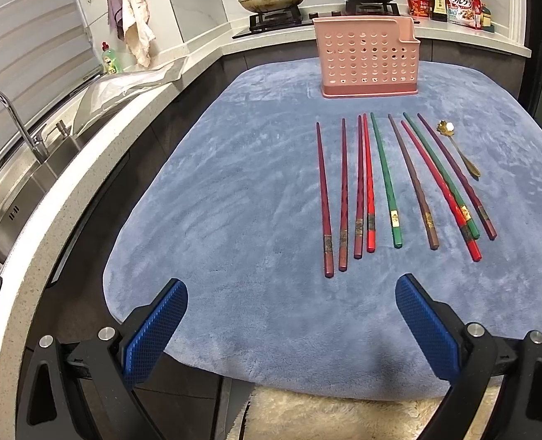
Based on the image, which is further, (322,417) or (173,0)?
(173,0)

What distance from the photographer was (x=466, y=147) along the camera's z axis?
26.6cm

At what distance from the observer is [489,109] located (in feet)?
1.025

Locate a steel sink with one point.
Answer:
[19,199]

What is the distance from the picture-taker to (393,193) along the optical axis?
0.246m

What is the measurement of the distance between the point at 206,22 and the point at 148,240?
3.788ft

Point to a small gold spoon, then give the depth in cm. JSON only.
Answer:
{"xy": [459, 148], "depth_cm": 26.8}

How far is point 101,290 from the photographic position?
1.211 feet

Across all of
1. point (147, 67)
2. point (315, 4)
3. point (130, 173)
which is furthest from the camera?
point (315, 4)

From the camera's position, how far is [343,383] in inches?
6.15

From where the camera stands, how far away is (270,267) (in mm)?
230

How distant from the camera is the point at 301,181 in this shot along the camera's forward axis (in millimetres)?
290

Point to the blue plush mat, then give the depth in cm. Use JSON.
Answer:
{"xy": [222, 199], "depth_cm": 30.0}

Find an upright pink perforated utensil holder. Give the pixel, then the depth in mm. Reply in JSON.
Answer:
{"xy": [368, 57], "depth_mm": 341}

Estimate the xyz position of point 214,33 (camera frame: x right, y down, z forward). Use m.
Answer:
(-0.296, -0.895, 0.978)

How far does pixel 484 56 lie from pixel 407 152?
91.3 centimetres

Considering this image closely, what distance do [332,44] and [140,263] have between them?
426 mm

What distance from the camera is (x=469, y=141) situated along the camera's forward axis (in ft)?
0.892

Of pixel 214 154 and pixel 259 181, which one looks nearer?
pixel 259 181

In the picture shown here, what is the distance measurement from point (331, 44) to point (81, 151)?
527 millimetres

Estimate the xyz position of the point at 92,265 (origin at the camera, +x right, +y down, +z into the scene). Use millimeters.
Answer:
(-306, 82, 353)
